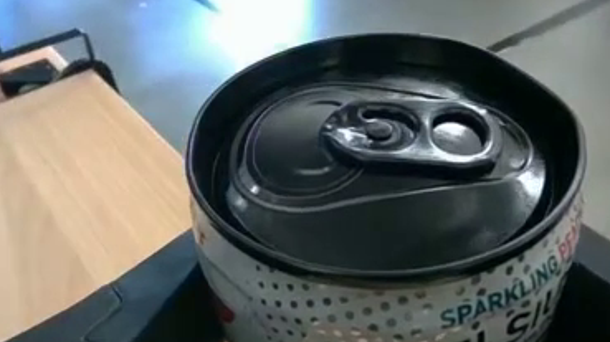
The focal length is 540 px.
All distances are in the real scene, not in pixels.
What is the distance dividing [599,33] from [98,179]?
2.67 m

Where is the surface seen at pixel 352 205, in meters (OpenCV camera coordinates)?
(0.006, 0.004, 0.069)

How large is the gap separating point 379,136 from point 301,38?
100.25 inches

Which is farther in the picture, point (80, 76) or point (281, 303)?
point (80, 76)

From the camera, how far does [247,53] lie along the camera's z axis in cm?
246.7

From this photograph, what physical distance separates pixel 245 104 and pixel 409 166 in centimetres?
3.1

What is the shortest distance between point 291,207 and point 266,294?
0.038 feet

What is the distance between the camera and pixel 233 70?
236.9 centimetres

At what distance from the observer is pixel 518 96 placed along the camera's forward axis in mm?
82

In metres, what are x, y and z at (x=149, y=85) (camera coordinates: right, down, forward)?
(-0.654, -0.366, 2.320)

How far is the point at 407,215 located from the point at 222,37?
8.730ft

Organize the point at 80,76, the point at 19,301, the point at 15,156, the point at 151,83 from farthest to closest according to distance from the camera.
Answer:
the point at 151,83 > the point at 80,76 > the point at 15,156 > the point at 19,301

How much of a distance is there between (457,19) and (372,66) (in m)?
2.73

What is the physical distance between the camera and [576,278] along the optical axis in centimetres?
8.2

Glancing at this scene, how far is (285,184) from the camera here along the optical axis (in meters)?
0.07

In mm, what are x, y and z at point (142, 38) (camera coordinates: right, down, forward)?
(-782, -644, 2651)

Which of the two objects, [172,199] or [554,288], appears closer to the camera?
[554,288]

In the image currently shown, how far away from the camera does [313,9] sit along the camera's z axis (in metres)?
2.80

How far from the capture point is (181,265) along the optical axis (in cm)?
8.4

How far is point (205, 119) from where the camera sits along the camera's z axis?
0.08 meters

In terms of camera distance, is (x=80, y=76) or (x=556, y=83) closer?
(x=80, y=76)

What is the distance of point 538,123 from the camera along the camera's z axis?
7.9 cm

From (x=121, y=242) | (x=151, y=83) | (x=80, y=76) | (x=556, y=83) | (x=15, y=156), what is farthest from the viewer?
(x=151, y=83)
